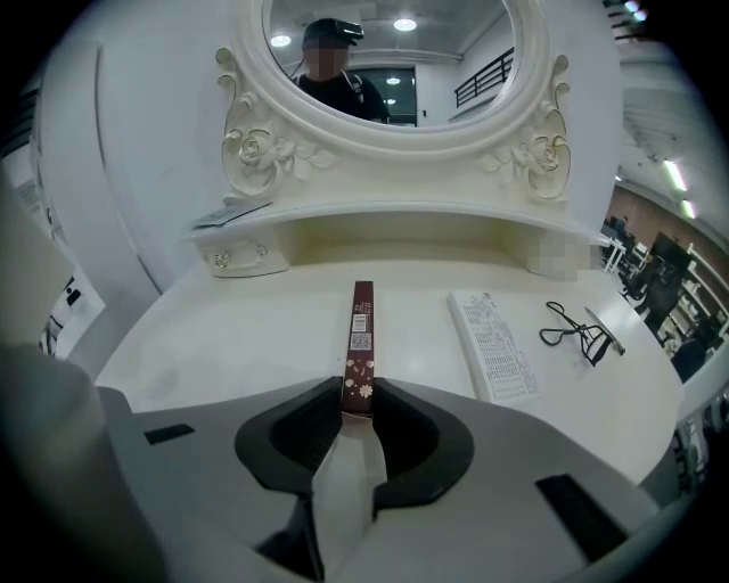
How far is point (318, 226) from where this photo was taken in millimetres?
298

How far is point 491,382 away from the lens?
101 millimetres

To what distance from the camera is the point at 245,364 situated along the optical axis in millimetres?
131

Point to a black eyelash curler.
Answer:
(575,331)

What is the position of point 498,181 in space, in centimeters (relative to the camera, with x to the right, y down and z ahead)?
(23.6, -19.6, 22.3)

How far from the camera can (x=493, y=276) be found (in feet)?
0.689

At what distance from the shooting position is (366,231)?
0.989 feet

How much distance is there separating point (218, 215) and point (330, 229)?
194mm

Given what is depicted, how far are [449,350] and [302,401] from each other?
0.383ft

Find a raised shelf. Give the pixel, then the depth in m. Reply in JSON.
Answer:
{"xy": [399, 222], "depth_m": 0.285}

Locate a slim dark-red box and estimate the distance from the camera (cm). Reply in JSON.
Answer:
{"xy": [361, 331], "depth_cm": 13.0}

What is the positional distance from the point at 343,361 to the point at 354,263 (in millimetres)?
156

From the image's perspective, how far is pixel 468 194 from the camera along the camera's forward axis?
24.4cm

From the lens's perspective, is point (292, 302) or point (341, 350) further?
point (292, 302)

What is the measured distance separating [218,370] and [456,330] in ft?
0.735

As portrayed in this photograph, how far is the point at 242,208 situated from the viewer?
0.753ft

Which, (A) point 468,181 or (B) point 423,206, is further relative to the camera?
(A) point 468,181

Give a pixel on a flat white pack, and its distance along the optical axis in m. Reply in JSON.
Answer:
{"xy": [496, 343], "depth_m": 0.121}

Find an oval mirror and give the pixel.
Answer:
[245,142]

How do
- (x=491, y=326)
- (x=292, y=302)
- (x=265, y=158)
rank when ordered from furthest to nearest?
(x=265, y=158) → (x=292, y=302) → (x=491, y=326)

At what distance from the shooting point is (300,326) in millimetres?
165

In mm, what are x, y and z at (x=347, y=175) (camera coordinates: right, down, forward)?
(-25, -194, 250)
